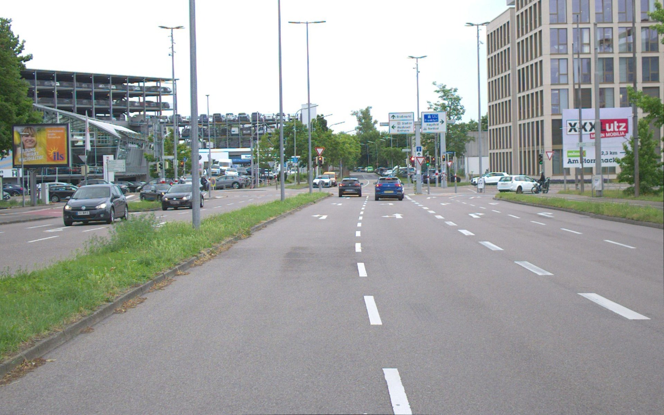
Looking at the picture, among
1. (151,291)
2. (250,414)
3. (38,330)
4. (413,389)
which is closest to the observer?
(250,414)

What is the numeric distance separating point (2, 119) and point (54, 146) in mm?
3946

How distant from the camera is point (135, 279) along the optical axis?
15.2 m

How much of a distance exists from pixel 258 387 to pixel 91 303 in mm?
4307

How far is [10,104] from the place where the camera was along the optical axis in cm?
7779

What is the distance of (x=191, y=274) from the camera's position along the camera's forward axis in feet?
58.8

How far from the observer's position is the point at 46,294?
13.3 meters

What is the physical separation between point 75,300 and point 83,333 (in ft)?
3.66

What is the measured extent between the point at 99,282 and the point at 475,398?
22.3 ft

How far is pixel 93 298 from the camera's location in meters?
12.6

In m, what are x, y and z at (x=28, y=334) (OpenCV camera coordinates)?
(-2.52, 1.09, 9.91)

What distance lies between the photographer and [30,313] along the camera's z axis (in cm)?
1114

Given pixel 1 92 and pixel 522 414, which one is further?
pixel 1 92

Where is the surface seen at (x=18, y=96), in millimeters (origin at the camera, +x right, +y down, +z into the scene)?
(-20281, -6886, 77135)

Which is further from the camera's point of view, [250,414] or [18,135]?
[18,135]

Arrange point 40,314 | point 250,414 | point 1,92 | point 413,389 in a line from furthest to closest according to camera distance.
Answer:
point 1,92 > point 40,314 > point 413,389 > point 250,414

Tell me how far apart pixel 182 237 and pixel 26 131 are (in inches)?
2216

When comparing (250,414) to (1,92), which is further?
(1,92)

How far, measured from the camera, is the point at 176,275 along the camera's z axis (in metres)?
17.6

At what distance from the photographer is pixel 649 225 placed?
33.4 metres

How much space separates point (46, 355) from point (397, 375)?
294 cm

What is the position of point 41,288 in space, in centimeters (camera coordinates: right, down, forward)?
(-342, 101, 1408)

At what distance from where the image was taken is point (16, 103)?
256 ft
